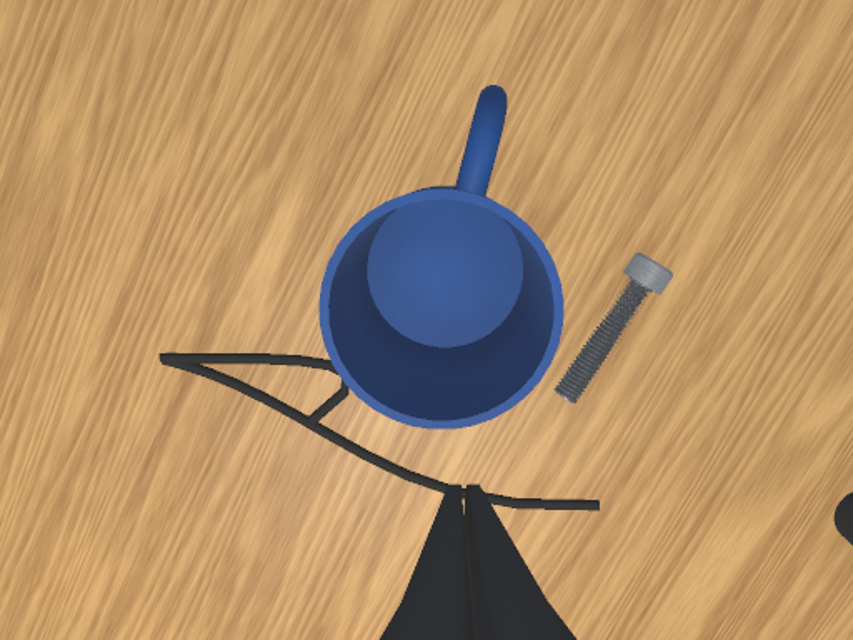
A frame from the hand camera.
Q1. Left or right of the gripper: the bolt seen at (x=613, y=324)?
A1. right

Q2. i need the depth for the mug seen at (x=443, y=297)
A2. 0.306m

Q3. how far left-right is pixel (x=717, y=259) relative to the hand
A3. 0.125m right

Q4. Determine whether the gripper is lined up with the mug seen at (x=443, y=297) to a tolerance of 0.03m.
A4. nope

